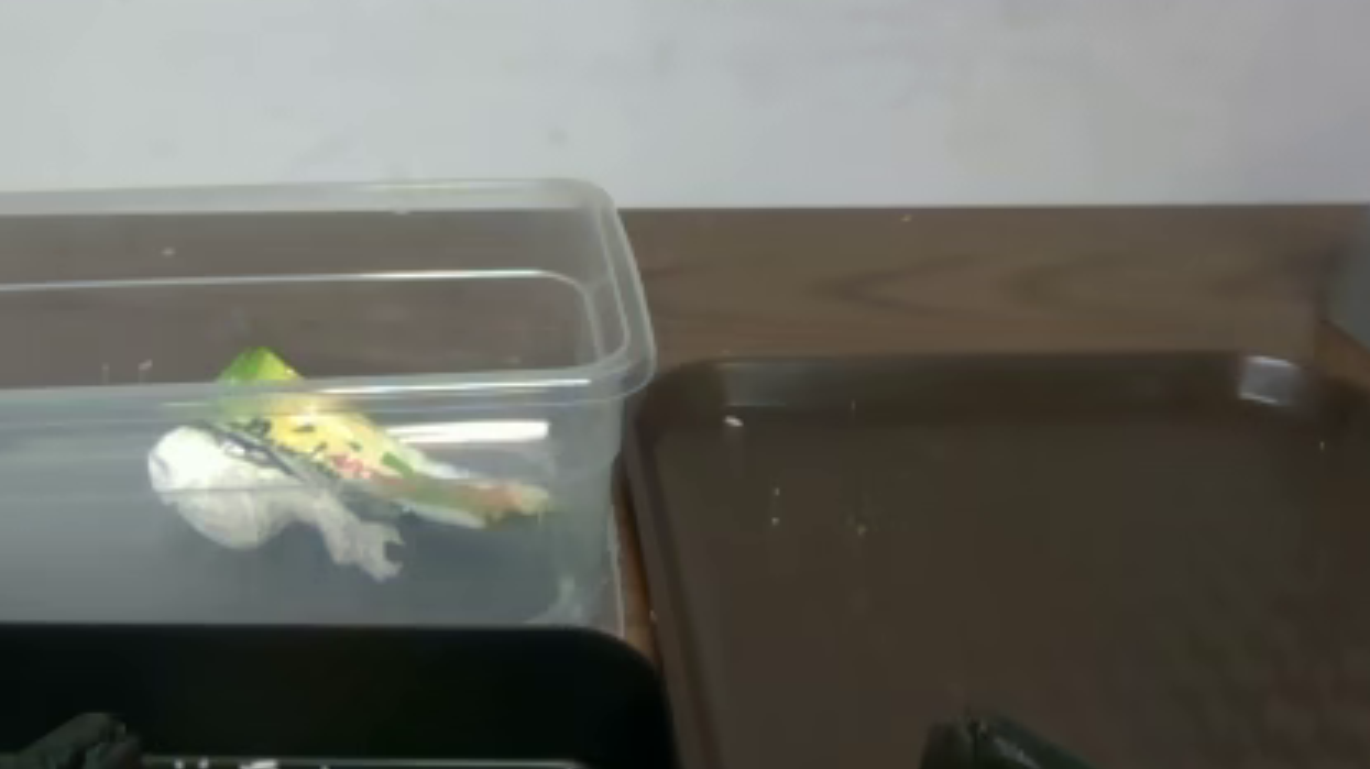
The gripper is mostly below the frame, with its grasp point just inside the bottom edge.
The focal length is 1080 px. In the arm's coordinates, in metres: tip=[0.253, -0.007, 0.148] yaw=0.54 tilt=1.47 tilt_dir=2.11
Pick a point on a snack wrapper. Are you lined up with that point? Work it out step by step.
Snack wrapper: at (344, 453)
Where the gripper would land if it went straight down: below the image
Offset right in the image ≈ -0.046 m
Offset up in the image ≈ 0.163 m
Image right, in the arm's axes = (cos(yaw), sin(yaw)) = (cos(0.54), sin(0.54)) = (0.858, 0.514)
Image up, in the arm's axes = (-sin(yaw), cos(yaw)) = (-0.514, 0.858)
Move = offset right * image right + offset up * image up = -0.046 * (0.858, 0.514) + 0.163 * (-0.514, 0.858) = (-0.123, 0.116) m
New position = tip + move = (0.253, -0.007) + (-0.123, 0.116) = (0.130, 0.109) m
Distance to move = sqrt((-0.123)^2 + 0.116^2) = 0.169 m
Lined up (within 0.02 m)? 0.169 >= 0.02, so no
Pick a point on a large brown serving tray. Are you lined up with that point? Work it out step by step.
Large brown serving tray: at (1051, 552)
Where the gripper would land if it went straight down: below the image
Offset right in the image ≈ 0.177 m
Offset up in the image ≈ 0.212 m
Image right, in the arm's axes = (cos(yaw), sin(yaw)) = (cos(0.54), sin(0.54)) = (0.858, 0.514)
Image up, in the arm's axes = (-sin(yaw), cos(yaw)) = (-0.514, 0.858)
Move = offset right * image right + offset up * image up = 0.177 * (0.858, 0.514) + 0.212 * (-0.514, 0.858) = (0.043, 0.273) m
New position = tip + move = (0.253, -0.007) + (0.043, 0.273) = (0.296, 0.266) m
Distance to move = sqrt(0.043^2 + 0.273^2) = 0.276 m
Lined up (within 0.02 m)? 0.276 >= 0.02, so no
